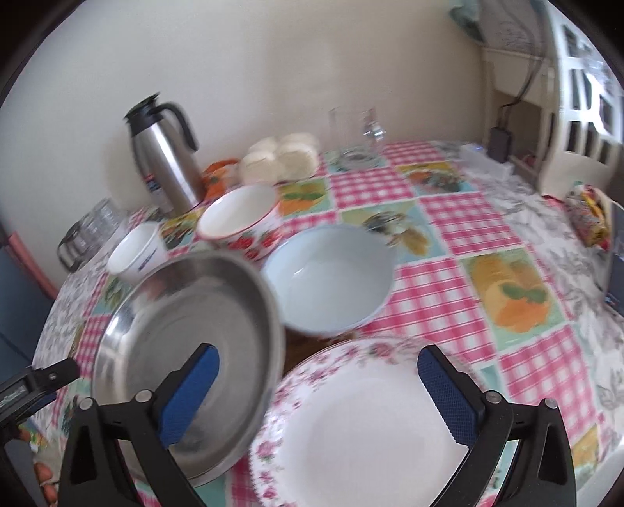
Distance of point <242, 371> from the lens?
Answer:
17.7 cm.
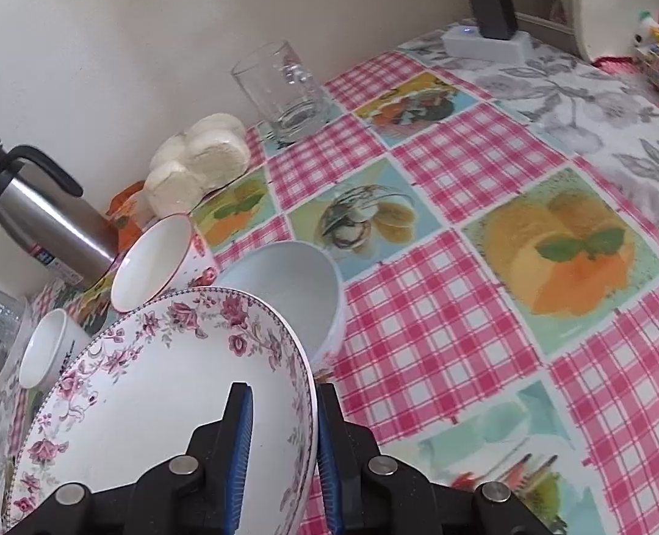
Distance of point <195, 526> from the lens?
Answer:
5.8 cm.
